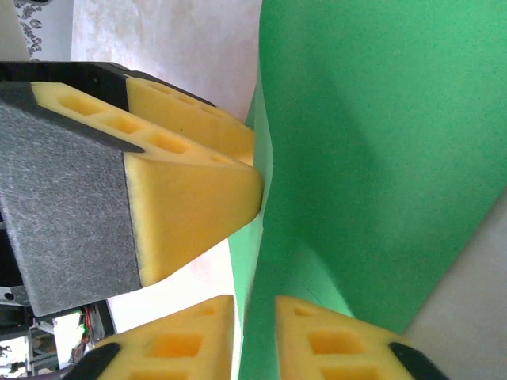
Tell me whether the jaws would still fall short of the green paper near (384,91) once pushed 40 millimetres along their axis.
(A) Yes
(B) No
B
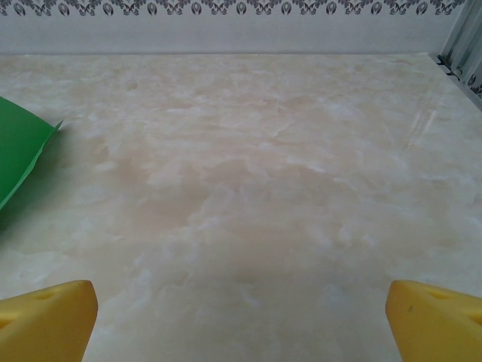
Tell me whether the jaws would still fall short of the green paper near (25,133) once pushed 100 millimetres along their axis.
(A) No
(B) Yes
B
